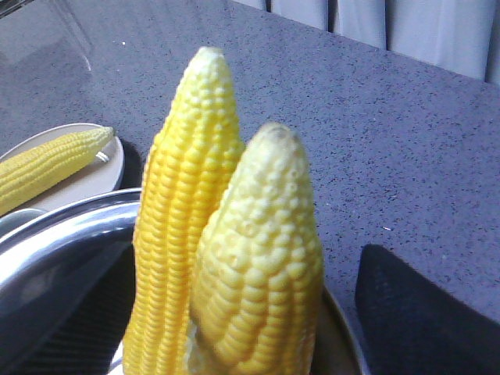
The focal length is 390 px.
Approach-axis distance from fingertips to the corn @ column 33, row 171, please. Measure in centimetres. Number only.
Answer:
28.0
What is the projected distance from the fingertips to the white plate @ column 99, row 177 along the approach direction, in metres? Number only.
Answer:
0.289
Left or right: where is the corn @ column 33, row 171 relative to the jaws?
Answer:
left
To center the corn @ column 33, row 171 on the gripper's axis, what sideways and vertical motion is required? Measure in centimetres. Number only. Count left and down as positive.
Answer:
21.9, 7.1
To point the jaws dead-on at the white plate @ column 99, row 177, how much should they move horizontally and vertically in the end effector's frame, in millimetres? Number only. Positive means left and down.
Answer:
157, 82
